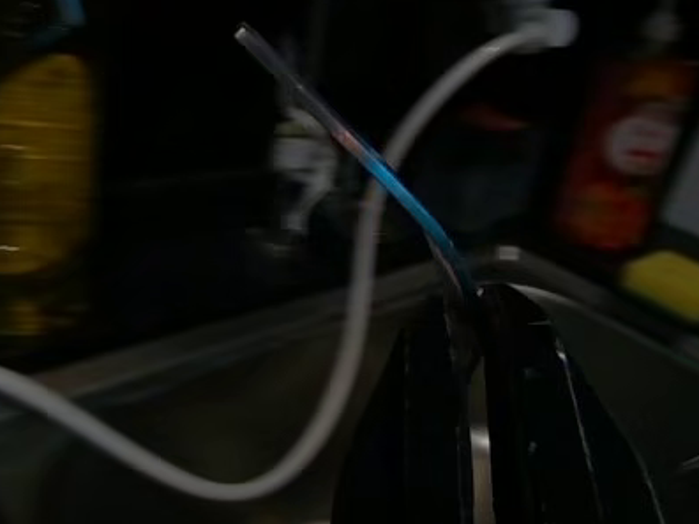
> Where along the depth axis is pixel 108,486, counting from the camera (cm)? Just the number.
43.0
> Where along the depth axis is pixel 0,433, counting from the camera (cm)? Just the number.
38.8
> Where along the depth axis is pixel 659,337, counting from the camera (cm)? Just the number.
63.3
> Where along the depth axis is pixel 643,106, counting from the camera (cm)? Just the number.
65.9
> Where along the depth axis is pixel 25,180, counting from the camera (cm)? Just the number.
41.0
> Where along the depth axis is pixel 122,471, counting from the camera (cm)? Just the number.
43.5
